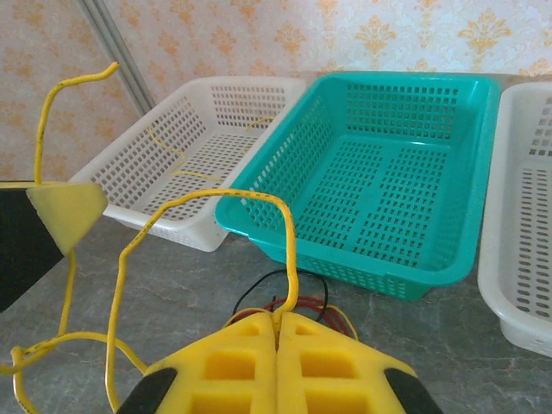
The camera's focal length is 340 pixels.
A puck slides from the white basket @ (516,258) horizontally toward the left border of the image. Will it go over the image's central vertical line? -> Yes.
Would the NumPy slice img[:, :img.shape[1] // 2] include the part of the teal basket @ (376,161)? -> No.
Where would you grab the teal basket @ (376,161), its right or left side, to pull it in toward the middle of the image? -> Left.
